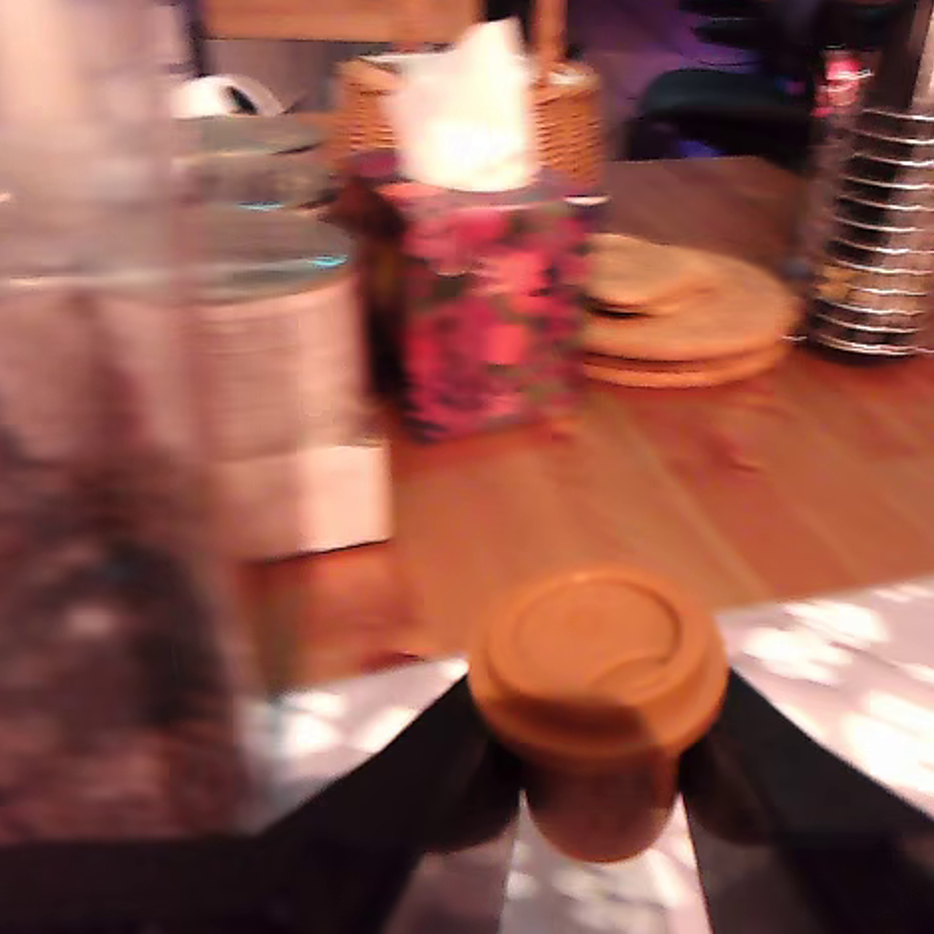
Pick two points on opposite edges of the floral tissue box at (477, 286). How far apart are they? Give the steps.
Actual size: about 12.2 cm
Edges: (455, 192), (511, 423)
Size in pixels = sqrt((511 - 455)^2 + (423 - 192)^2) = 238 px
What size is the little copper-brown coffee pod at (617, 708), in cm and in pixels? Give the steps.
Actual size: about 3.3 cm
Edges: (553, 580), (669, 811)
Size in pixels = sqrt((669 - 553)^2 + (811 - 580)^2) = 258 px
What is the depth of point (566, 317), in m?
0.46
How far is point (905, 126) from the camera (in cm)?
49.8
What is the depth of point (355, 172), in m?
0.45
